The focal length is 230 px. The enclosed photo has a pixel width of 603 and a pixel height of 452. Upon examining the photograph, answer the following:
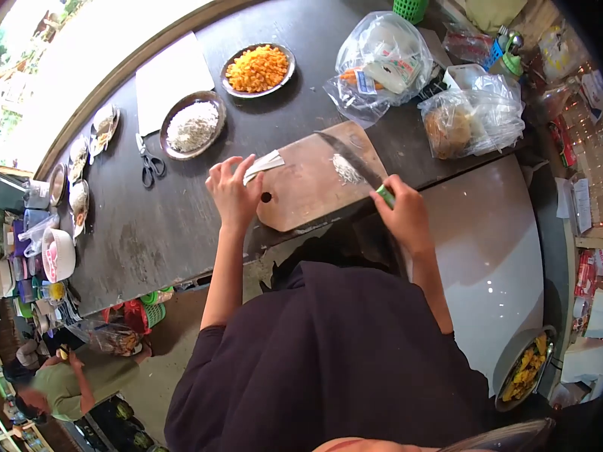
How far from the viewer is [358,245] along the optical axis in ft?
4.265

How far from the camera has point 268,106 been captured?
47.3cm

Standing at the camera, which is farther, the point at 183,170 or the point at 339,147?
the point at 183,170

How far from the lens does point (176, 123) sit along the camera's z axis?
46.9 centimetres

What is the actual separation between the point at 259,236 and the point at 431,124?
0.436m

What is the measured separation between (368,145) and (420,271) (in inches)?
10.11

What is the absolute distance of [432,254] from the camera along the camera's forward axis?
0.332 metres

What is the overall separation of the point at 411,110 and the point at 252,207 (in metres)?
0.411

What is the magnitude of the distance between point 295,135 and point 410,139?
0.826 feet

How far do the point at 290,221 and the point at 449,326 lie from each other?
0.367 meters

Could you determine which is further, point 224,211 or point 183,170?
point 183,170

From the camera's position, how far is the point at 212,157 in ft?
1.569

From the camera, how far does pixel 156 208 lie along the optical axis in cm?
49.3

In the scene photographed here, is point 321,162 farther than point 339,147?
Yes

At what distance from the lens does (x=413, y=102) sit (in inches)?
16.88

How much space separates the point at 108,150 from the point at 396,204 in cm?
81.8

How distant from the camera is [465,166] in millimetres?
438

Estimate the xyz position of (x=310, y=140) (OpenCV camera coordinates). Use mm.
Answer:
(20, -171, 444)

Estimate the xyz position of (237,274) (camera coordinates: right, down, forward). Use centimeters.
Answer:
(-11.5, 8.9, 40.4)

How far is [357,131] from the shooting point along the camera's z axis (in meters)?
0.422

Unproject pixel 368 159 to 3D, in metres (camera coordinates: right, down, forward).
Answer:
(0.134, -0.132, 0.432)
